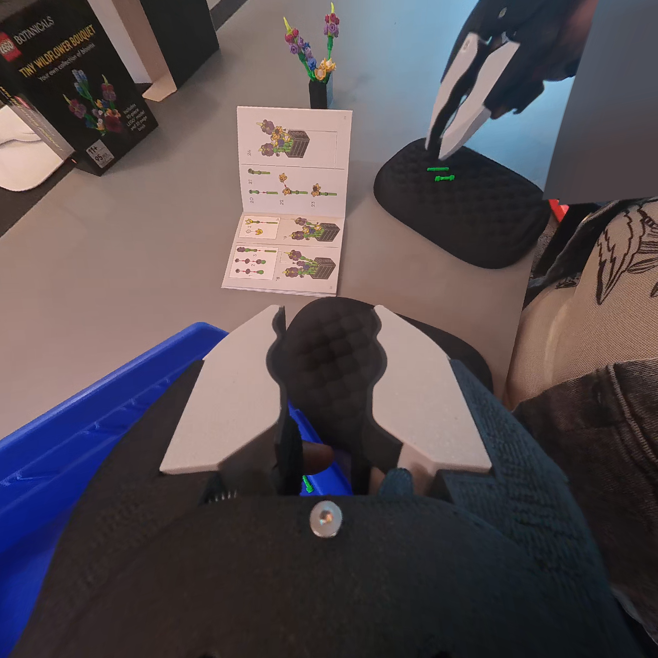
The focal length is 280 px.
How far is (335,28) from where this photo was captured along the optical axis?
13.33 inches

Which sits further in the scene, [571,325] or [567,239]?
[567,239]

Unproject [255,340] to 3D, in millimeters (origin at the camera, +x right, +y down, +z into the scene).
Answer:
(-27, 4, 102)

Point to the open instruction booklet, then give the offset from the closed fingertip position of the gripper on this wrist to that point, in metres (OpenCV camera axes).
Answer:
(292, 199), offset (-0.041, -0.136, 0.166)

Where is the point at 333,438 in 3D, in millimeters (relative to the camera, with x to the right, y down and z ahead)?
(4, 85, 215)

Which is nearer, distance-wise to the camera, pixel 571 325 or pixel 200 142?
pixel 571 325

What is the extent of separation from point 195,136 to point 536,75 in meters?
0.387

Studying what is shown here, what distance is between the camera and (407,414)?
7.3 centimetres

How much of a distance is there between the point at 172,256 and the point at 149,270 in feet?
0.094

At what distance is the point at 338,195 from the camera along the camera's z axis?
303mm

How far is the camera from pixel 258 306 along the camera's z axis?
11.01 inches

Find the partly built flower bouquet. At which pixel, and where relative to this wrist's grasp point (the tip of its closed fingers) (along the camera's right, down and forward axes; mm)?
(320, 72), offset (-10, -311, 201)

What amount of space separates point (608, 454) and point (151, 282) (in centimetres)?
39.3

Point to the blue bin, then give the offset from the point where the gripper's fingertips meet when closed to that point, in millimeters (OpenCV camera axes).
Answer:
(89, 427), offset (-143, 69, 22)

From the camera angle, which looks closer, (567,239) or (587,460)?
(587,460)

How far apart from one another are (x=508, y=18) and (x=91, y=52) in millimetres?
406

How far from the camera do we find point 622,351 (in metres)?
0.172

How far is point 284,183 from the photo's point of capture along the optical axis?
30.3 centimetres

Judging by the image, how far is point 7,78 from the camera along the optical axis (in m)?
0.255

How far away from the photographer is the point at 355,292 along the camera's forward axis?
11.09 inches
